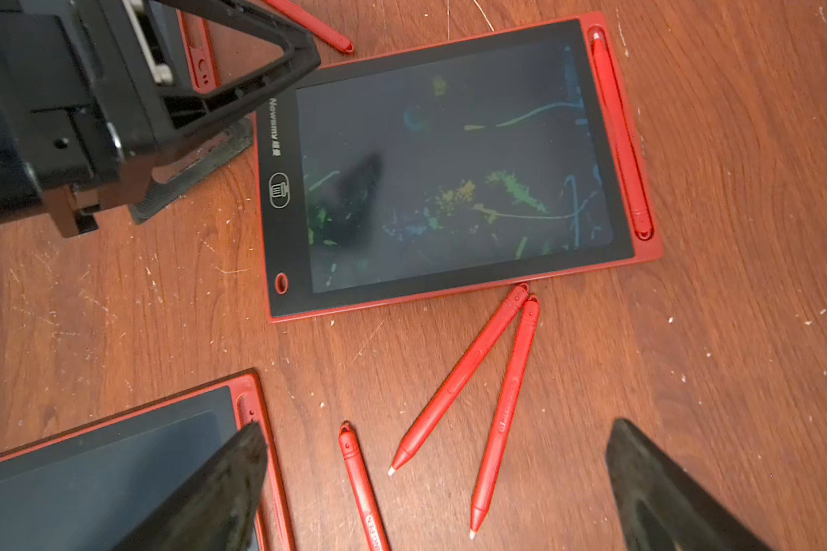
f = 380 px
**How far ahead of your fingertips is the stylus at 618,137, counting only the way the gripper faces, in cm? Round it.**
16 centimetres

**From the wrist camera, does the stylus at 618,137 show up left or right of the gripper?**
right

